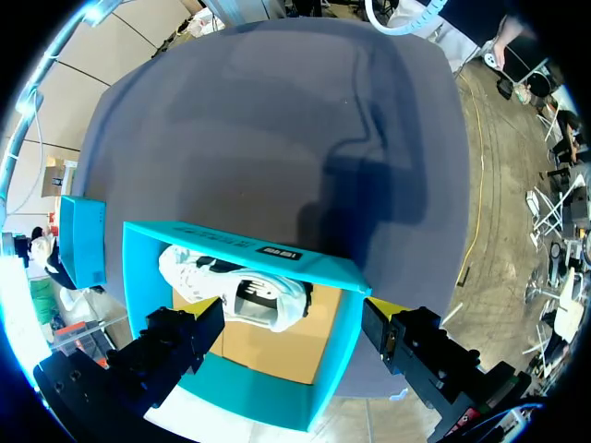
Prompt: Depth of point (318, 64) from the viewer?
Response: 31.4cm

Prompt: Range to point (224, 84)?
Response: 35.1cm

Prompt: Find the distance between point (213, 159) and the camera.
Response: 35.3cm

Prompt: How much distance separates the camera from point (293, 283)?
Response: 25.5cm

Prompt: how far away is point (213, 159) from point (247, 65)
Response: 25.5cm

